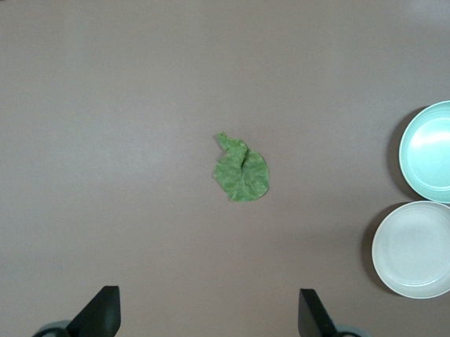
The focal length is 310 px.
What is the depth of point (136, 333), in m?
0.655
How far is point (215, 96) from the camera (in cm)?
61.3
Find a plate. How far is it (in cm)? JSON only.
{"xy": [422, 242], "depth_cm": 61.6}
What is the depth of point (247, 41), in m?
0.604
